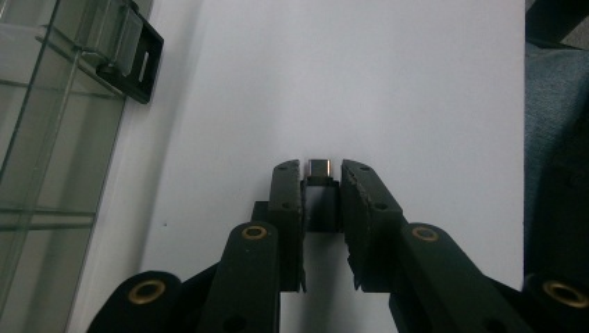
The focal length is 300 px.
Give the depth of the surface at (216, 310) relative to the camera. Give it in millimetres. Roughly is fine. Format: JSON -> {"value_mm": 48}
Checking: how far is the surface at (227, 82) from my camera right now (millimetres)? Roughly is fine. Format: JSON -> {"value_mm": 117}
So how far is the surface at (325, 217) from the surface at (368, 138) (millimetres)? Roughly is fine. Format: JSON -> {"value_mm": 39}
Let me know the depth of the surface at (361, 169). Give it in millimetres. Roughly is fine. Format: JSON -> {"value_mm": 89}
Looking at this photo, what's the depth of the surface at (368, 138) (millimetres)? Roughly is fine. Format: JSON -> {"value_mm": 113}
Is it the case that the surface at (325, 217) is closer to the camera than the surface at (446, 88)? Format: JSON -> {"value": true}
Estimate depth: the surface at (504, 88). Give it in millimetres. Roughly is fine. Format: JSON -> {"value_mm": 117}
